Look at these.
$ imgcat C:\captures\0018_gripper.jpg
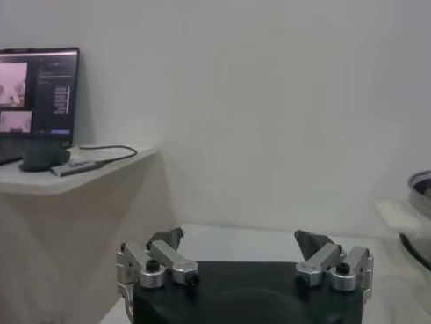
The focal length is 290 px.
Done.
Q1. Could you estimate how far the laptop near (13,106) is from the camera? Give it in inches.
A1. 31.6

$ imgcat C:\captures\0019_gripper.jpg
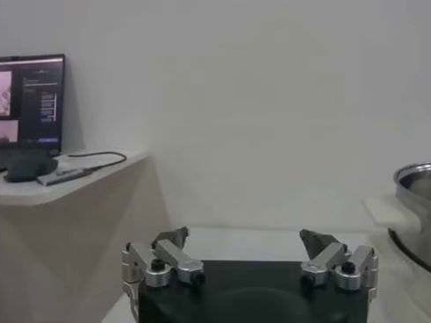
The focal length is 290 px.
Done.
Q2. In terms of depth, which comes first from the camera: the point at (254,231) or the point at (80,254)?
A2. point at (254,231)

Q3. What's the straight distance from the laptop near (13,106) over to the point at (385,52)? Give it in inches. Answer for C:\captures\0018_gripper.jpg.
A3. 36.9

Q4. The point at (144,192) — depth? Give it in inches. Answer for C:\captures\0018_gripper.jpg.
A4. 31.4

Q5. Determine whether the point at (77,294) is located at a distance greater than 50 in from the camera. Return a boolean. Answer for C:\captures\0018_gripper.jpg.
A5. False

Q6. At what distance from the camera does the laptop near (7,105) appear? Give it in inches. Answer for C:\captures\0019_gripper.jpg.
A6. 31.3

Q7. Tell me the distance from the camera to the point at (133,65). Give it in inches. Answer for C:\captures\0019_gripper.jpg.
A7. 29.1

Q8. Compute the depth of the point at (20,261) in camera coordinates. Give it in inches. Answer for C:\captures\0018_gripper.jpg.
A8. 37.7

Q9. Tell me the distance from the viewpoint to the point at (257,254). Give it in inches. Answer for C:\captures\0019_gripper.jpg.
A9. 24.1

